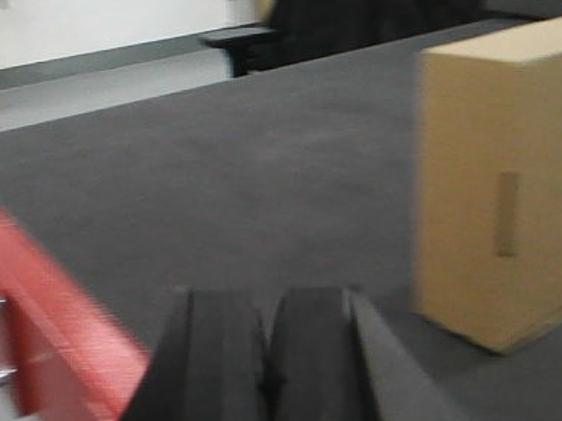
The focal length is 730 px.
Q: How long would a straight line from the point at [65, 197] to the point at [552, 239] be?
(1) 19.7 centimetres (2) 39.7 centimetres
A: (2)
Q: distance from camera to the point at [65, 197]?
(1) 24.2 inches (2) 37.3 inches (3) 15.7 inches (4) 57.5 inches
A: (1)
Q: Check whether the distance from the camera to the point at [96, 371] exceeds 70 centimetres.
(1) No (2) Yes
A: (1)
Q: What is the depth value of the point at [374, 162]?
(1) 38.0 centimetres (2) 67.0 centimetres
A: (2)
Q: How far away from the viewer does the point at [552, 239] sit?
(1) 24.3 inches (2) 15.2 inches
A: (2)
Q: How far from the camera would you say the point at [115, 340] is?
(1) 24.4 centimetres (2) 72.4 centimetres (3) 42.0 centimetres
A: (3)
